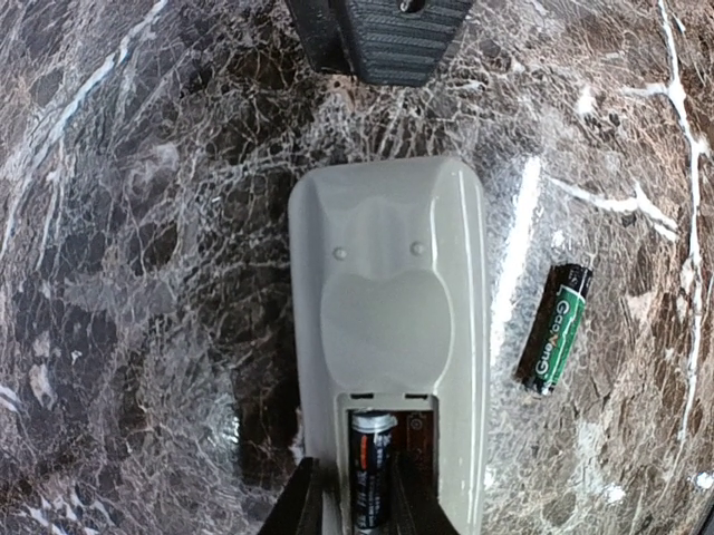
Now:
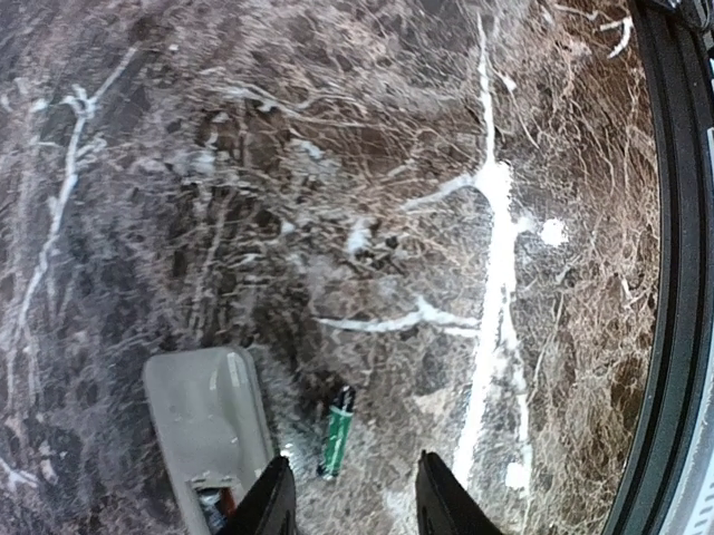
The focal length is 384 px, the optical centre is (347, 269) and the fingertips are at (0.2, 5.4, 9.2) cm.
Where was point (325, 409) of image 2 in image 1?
[547, 296]
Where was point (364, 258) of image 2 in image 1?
[592, 125]
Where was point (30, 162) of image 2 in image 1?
out of view
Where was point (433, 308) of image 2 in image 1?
[647, 199]
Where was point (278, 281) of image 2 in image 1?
[507, 120]
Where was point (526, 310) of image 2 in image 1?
[705, 227]
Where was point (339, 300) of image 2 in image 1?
[571, 162]
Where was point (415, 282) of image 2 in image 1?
[634, 166]
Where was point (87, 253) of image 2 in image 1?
[210, 38]
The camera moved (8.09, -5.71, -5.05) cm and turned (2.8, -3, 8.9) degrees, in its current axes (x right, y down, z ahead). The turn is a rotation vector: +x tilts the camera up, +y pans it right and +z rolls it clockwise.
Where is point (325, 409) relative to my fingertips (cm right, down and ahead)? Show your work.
In image 1: (547, 296)
Lens distortion: noticeable, but triangulation still works here
Corrected for the turn = (547, 296) rotated by (-2.8, 3, -8.9) degrees = (577, 282)
Shift in x = 577 - 325 = 252 px
Pixels from centre = 577 - 347 = 230 px
Depth = (focal length * move right - pixels from centre * move ahead) / shift = (384 * 8.09 - 230 * (-5.05)) / 252 = (3106.56 - (-1161.5)) / 252 = 4268.06 / 252 = 16.9 cm
Right of the camera ≈ -1.0 cm
Down from the camera ≈ 6.5 cm
Offset = (right, down, depth) - fingertips = (-1.0, 6.5, 16.9) - (0.2, 5.4, 9.2) = (-1.2, 1.1, 7.7) cm
Would closing now pinch that exact spot? no
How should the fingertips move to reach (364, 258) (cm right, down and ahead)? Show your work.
In image 1: (592, 125)
Lens distortion: too large to triangulate
Depth by eye ≈ 16.4 cm
Right of the camera = (x - centre x) * depth / focal length = (364 - 347) * 16.4 / 384 = 0.7 cm
Down from the camera = (y - centre y) * depth / focal length = (258 - 269) * 16.4 / 384 = -0.5 cm
Offset = (right, down, depth) - fingertips = (0.7, -0.5, 16.4) - (0.2, 5.4, 9.2) = (0.5, -5.9, 7.2) cm
Would closing now pinch that exact spot? no
